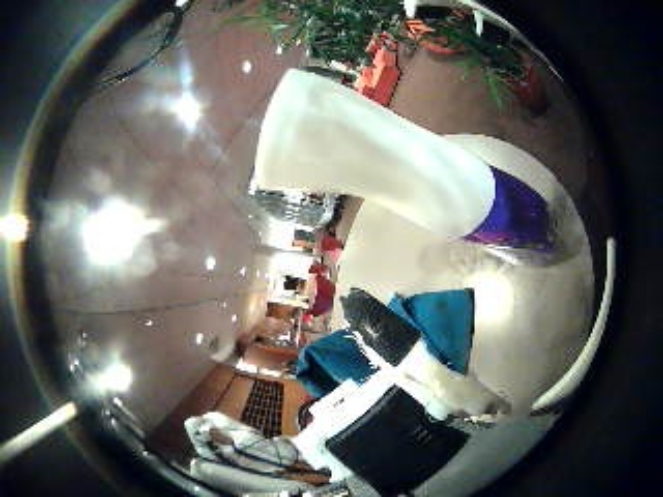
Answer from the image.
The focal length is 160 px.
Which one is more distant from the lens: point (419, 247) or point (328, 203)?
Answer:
point (328, 203)
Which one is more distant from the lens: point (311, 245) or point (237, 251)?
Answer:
point (311, 245)
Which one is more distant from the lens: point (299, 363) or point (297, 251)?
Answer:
point (297, 251)
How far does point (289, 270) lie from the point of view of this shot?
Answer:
around 5.77 metres
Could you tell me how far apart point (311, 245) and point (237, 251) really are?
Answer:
around 2.49 metres
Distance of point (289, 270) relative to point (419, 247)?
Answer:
around 5.84 metres
